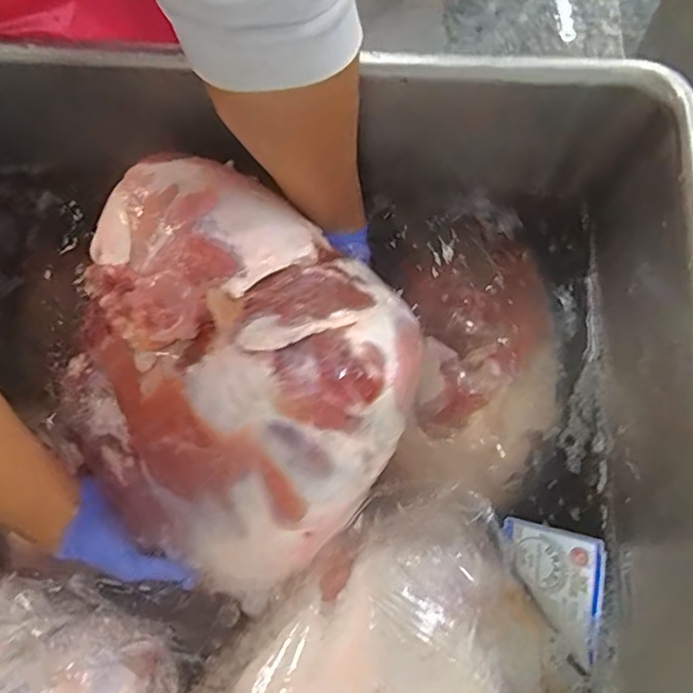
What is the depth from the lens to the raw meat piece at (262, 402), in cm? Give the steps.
Edge pixels: (84, 272), (387, 465)
Actual size across the line of sight ≈ 27.8 cm
Size in pixels = √((387 - 84)² + (465 - 272)²) = 359 px
Focal length ≈ 560 px
Depth = focal length · actual size / size in pixels = 560 · 27.8 / 359 = 43.4 cm
